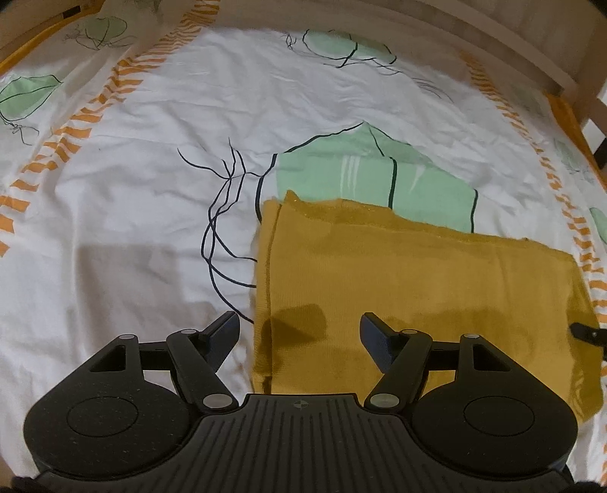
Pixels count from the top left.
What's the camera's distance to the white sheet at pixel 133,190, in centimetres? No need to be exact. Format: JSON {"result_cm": 22}
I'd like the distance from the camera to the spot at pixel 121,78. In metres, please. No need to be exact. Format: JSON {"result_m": 0.33}
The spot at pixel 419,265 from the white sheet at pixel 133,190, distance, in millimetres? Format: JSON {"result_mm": 258}
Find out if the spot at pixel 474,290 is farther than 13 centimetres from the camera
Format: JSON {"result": true}
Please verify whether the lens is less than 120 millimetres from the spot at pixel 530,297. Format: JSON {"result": false}
